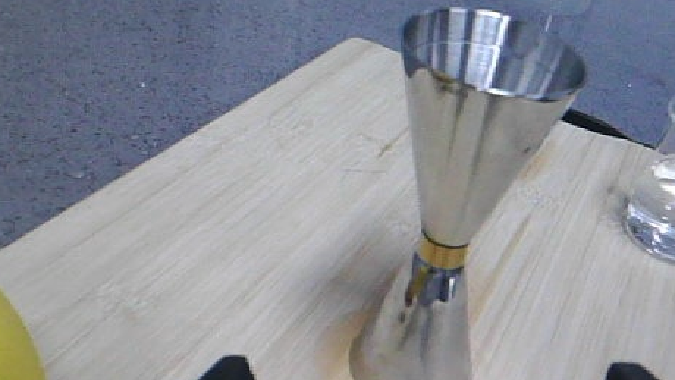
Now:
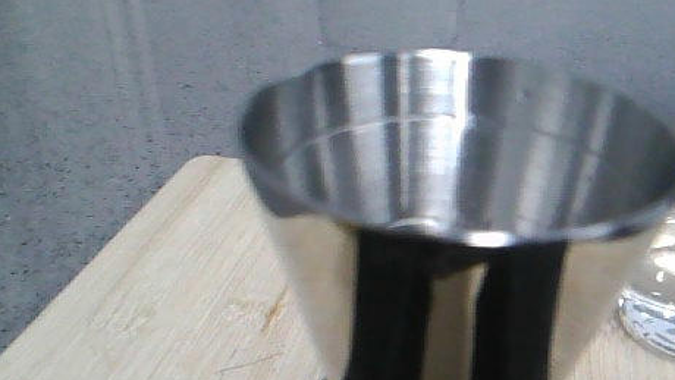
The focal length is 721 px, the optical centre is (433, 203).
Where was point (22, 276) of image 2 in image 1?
[222, 84]
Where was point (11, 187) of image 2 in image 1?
[220, 24]
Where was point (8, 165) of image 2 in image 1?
[219, 8]
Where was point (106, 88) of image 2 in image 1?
out of view
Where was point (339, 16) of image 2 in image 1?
out of view
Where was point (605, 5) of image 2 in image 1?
out of view
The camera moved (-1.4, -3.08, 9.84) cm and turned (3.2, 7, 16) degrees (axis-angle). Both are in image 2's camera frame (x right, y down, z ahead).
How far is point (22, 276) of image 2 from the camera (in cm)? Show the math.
In image 1: (222, 84)
Lens distortion: small
With the camera's turn undone = (222, 84) rotated by (-3.2, -7, -16) degrees = (104, 198)
Shift in x = 104 - 22 = 82 px
Pixels from centre = 104 - 433 = -329 px
Depth = (focal length · move right - pixels from centre · move ahead) / shift = (721 · (-1.4) - (-329) · 9.84) / 82 = (-1009.4 - (-3237.36)) / 82 = 2227.96 / 82 = 27.2 cm
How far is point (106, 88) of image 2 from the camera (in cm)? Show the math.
In image 1: out of view, so can't triangulate
Estimated depth ≈ 43.7 cm
